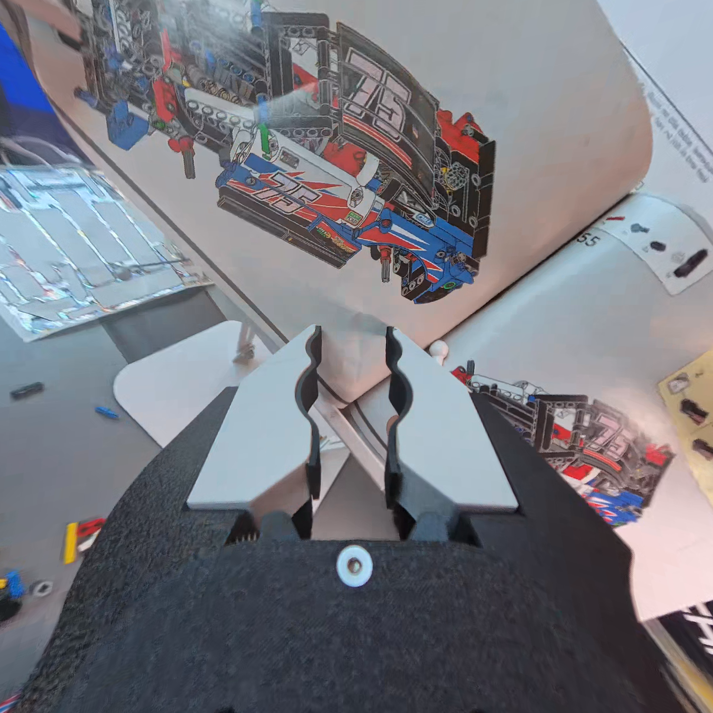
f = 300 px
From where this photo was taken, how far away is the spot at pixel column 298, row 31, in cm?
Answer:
11.9 centimetres
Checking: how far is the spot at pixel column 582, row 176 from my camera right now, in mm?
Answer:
142 millimetres
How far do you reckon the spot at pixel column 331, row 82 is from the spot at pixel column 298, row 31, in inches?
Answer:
0.9 inches
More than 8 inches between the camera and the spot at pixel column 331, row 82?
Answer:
nope
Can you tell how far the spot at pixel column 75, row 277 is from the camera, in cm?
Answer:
27.4 centimetres
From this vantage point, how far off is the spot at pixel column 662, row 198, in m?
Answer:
0.143 metres
